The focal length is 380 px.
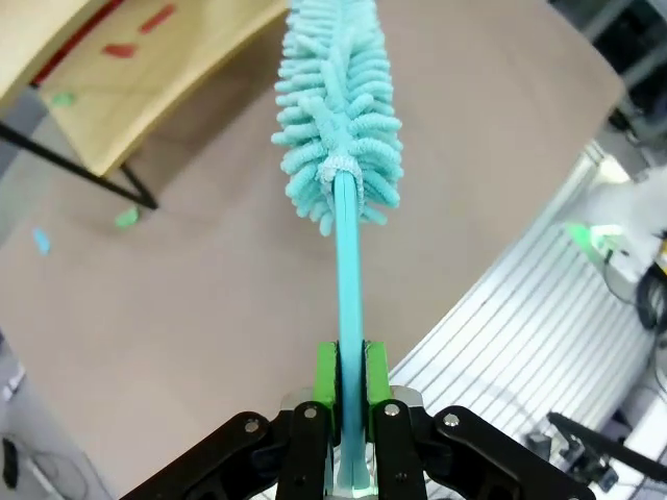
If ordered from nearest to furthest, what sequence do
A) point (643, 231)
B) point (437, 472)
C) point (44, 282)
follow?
point (437, 472) < point (44, 282) < point (643, 231)

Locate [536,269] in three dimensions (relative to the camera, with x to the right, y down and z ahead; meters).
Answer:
(0.373, 0.023, 0.656)

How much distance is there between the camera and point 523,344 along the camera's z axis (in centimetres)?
64.5

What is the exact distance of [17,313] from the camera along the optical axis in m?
0.483

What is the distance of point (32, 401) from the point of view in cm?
129.0

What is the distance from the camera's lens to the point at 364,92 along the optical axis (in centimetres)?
15.9

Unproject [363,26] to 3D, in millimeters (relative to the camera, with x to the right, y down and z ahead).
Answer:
(12, -117, 168)

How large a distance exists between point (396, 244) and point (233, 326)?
0.248 meters

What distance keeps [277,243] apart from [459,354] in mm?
378

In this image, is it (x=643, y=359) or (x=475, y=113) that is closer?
(x=475, y=113)

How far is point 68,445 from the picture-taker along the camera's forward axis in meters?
1.280

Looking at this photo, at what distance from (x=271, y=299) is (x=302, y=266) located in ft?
0.202

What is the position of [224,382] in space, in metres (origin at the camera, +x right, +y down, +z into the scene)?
(-0.160, 0.174, 0.490)

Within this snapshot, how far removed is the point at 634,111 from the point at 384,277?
5.937 feet

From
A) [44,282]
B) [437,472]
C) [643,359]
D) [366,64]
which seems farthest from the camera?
[643,359]

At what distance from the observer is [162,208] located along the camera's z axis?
0.505 meters

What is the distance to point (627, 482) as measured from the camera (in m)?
0.521

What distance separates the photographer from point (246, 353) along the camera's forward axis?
49.4 centimetres

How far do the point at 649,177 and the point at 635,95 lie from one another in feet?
4.722

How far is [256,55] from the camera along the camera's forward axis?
52.6 cm

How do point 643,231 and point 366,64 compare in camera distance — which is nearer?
point 366,64

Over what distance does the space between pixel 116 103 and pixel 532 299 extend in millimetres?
730

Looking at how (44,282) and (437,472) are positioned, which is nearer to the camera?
(437,472)
